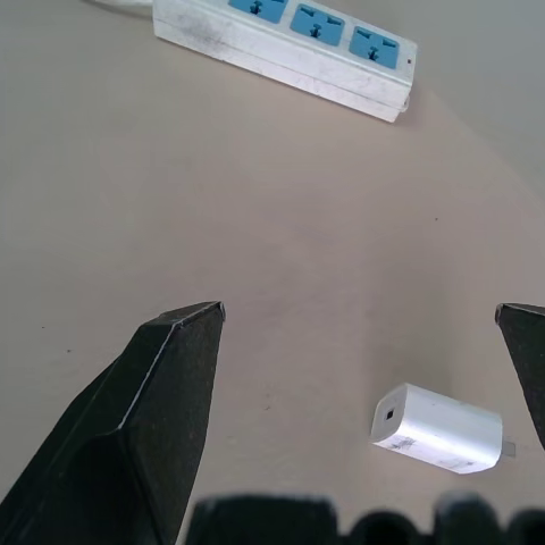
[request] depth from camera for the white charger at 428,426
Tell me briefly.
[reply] It's 19.7 centimetres away.
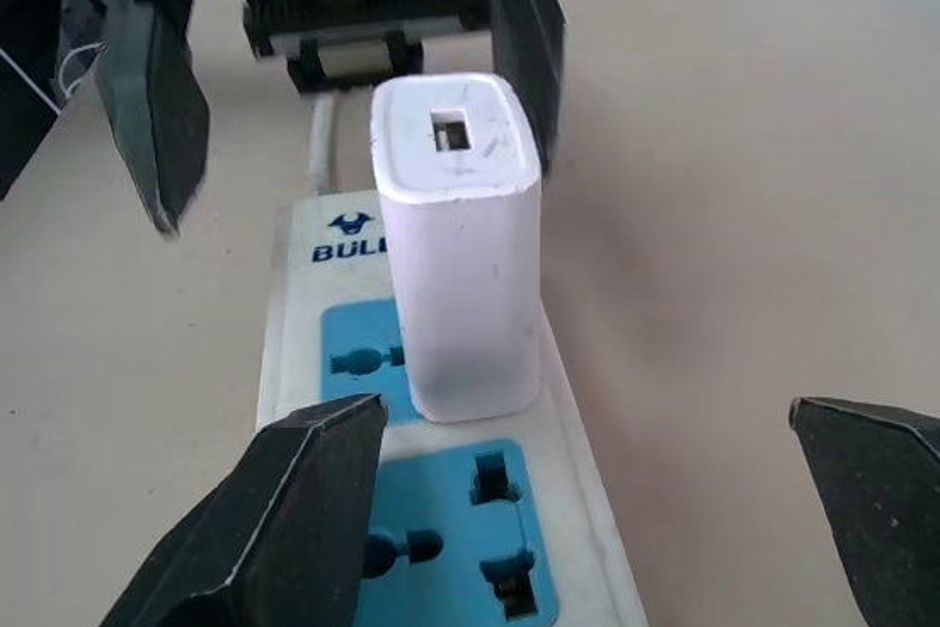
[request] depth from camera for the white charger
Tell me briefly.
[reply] It's 9.8 centimetres away.
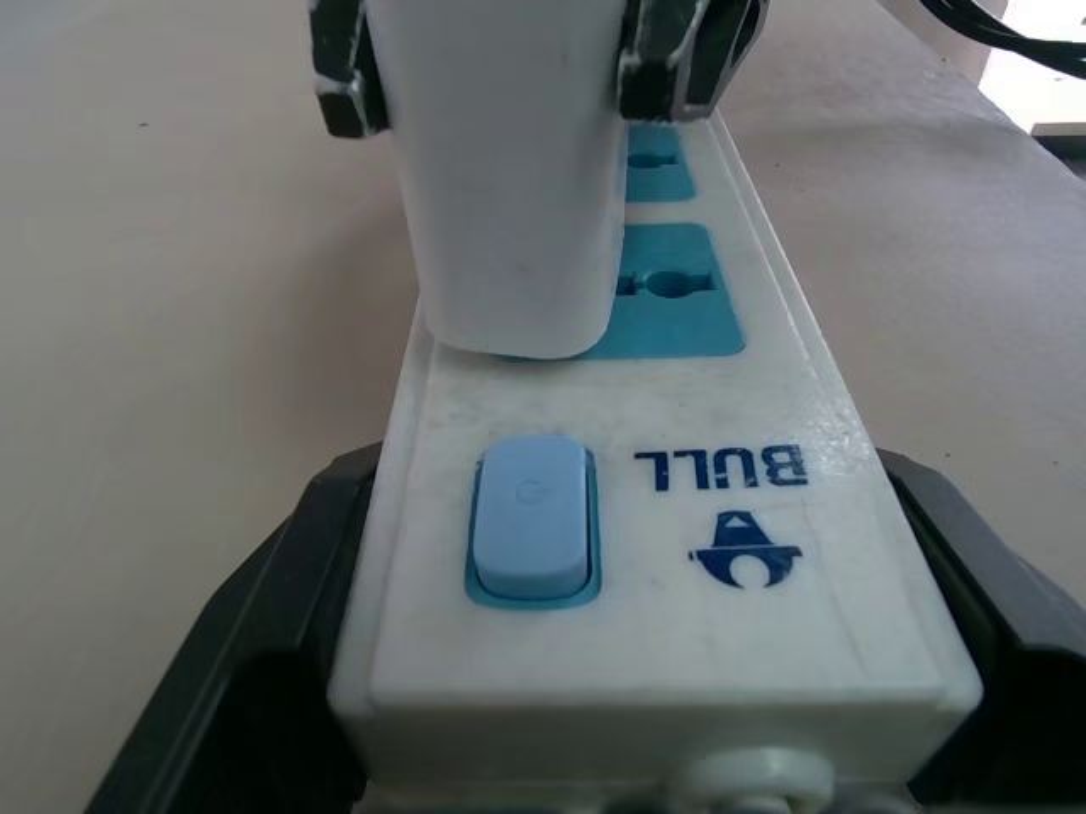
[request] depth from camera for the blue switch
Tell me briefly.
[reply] It's 6.3 centimetres away.
